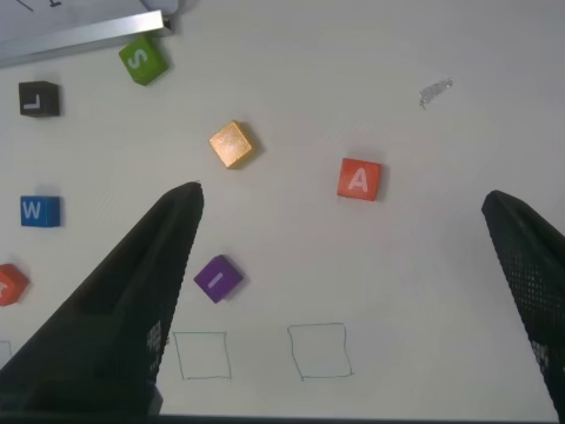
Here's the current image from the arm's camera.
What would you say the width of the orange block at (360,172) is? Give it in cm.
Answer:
2.9 cm, roughly.
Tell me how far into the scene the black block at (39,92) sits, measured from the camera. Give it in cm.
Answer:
About 34.8 cm from the camera.
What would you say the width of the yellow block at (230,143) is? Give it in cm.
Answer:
Approximately 2.7 cm.
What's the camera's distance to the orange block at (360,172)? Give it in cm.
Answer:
The depth is 30.0 cm.
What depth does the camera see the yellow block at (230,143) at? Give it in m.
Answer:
About 0.317 m from the camera.
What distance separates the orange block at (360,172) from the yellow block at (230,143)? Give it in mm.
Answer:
Estimated: 111 mm.
